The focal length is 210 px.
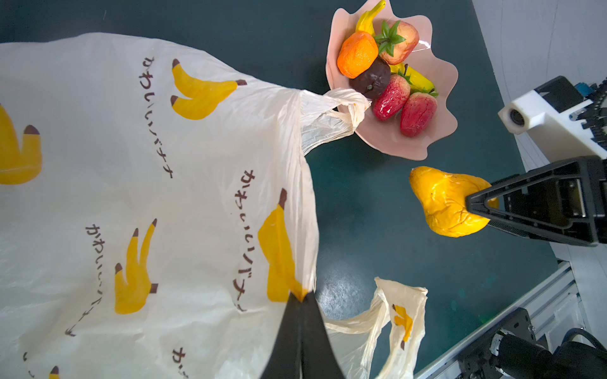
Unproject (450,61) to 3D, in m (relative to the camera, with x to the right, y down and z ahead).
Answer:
(0.342, -0.270, 0.485)

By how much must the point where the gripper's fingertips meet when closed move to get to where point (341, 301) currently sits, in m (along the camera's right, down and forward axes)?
(0.062, 0.111, 0.230)

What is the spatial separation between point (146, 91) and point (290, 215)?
134mm

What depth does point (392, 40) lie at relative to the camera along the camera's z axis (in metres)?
0.33

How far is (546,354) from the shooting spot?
0.34 meters

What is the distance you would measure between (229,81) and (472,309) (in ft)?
1.76

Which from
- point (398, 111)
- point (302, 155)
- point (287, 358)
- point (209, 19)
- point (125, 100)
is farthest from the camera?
point (398, 111)

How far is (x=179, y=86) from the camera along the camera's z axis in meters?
0.14

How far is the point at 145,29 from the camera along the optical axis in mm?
285

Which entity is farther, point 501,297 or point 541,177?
point 501,297

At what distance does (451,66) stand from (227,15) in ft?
1.27

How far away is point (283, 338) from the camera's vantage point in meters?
0.07

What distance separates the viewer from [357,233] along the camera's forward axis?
1.143 feet

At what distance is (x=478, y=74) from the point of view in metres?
0.51

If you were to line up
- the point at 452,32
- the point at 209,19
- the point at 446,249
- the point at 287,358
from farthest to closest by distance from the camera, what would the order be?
the point at 452,32
the point at 446,249
the point at 209,19
the point at 287,358

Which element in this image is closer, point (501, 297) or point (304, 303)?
point (304, 303)

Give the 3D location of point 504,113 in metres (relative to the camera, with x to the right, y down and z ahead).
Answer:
(0.219, -0.075, 0.229)

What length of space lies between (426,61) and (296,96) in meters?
0.40

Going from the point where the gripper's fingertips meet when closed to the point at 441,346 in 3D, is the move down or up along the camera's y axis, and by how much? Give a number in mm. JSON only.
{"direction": "down", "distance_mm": 208}

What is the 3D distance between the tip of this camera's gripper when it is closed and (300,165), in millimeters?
62

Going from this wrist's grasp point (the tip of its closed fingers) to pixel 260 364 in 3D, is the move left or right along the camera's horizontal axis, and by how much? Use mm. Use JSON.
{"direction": "left", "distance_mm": 20}

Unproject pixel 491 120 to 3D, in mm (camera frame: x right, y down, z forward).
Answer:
(452, -150, 504)

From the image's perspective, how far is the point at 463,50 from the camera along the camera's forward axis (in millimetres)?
508

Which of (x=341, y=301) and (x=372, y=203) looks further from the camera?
(x=372, y=203)

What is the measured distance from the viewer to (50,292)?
0.18 metres

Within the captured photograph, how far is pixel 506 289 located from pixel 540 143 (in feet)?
1.24

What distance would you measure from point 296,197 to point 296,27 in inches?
14.50
